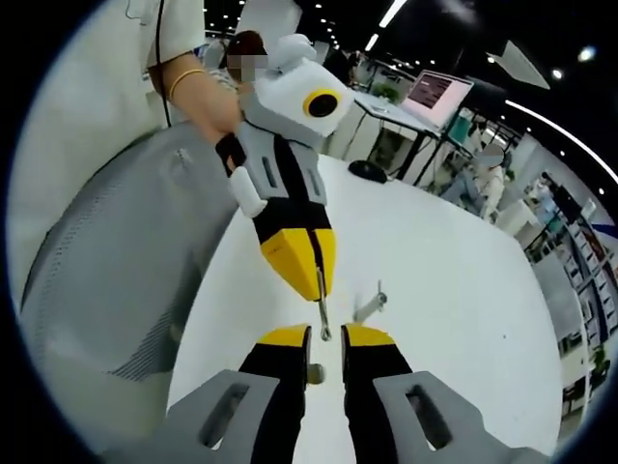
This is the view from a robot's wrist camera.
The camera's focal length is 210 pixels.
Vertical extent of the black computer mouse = 3.4 cm
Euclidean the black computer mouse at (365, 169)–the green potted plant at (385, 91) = 310.1 cm
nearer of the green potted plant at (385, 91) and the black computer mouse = the black computer mouse
